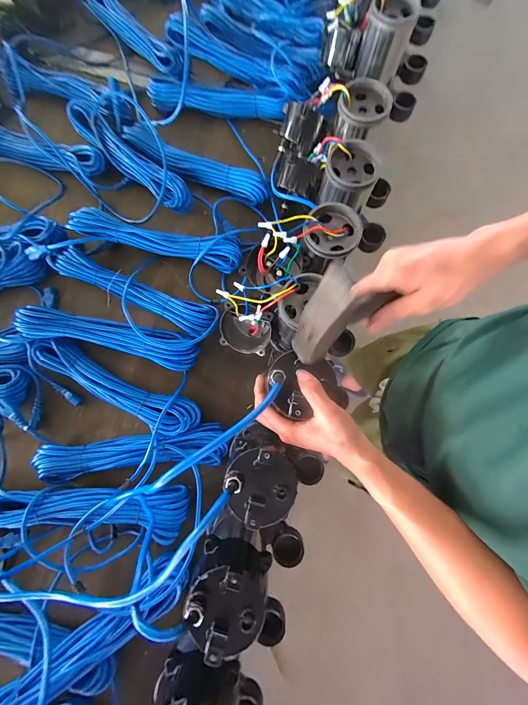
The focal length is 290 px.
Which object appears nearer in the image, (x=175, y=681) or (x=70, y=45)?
(x=175, y=681)

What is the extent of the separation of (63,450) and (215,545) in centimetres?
35.9

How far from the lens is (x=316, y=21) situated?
70.3 cm

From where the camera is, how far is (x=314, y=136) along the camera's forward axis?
2.155 feet

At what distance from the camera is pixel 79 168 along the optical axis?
64.6 centimetres

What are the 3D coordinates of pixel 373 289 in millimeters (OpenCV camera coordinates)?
(112, -65, 292)

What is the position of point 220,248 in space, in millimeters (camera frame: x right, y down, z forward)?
(-90, -216, 594)

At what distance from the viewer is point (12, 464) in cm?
56.7

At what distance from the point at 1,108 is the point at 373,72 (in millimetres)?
924

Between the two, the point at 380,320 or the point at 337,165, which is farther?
the point at 337,165

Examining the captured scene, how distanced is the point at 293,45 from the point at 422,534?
104.7cm

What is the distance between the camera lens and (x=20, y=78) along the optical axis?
692mm

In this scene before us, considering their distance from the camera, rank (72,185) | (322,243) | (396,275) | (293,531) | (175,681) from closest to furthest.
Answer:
1. (396,275)
2. (175,681)
3. (322,243)
4. (293,531)
5. (72,185)

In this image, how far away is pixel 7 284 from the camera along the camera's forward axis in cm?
61.2

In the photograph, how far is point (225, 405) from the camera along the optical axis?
22.63 inches

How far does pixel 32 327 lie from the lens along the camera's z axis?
0.547 meters

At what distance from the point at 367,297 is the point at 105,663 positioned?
26.82 inches

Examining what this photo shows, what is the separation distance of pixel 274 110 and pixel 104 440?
0.823 meters

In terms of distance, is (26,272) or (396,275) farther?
(26,272)

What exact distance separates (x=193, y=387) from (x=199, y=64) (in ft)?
2.694

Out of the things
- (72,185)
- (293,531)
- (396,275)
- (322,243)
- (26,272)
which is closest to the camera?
(396,275)

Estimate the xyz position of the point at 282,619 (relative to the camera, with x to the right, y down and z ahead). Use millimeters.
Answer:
(31, 443, 474)

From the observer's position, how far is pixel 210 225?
0.687m
